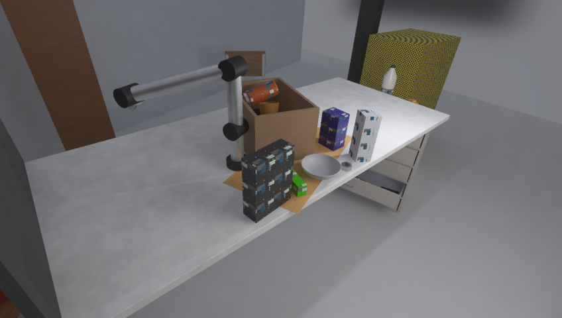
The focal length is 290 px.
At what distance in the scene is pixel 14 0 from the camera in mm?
1665

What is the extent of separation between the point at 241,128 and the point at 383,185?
163.9 centimetres

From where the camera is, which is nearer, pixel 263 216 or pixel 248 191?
pixel 248 191

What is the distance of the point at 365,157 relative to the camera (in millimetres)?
1172

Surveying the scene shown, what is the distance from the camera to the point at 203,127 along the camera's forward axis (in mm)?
1374

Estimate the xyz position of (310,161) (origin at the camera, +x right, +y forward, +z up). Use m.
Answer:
(0.118, 1.139, -0.009)

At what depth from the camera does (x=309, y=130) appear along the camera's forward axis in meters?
1.118

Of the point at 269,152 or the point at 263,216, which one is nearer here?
the point at 269,152

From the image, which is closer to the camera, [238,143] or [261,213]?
[261,213]

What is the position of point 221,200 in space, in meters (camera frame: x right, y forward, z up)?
(-0.200, 0.953, -0.138)

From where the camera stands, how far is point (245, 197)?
2.805ft

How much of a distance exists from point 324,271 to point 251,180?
4.107ft

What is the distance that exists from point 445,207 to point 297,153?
5.950 ft

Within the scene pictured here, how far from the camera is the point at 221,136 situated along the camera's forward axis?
130.8 centimetres

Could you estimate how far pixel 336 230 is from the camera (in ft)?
6.885

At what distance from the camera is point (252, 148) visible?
1.085 metres

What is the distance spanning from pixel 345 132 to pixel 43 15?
6.536 feet
